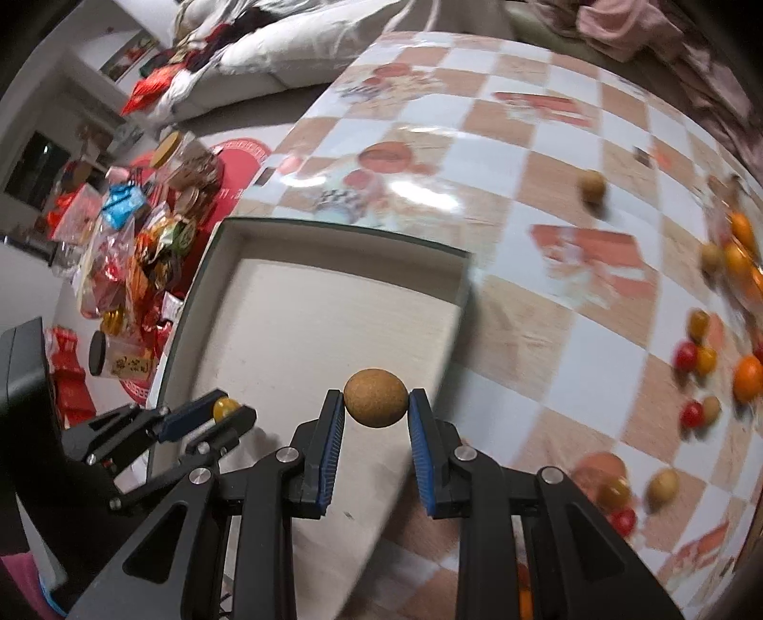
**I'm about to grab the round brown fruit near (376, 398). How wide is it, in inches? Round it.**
1 inch

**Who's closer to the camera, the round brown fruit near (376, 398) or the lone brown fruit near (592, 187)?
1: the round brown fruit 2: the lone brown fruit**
1

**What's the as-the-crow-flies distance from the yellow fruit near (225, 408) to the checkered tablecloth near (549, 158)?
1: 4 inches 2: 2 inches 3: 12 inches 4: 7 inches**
3

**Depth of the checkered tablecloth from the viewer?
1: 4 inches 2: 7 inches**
2

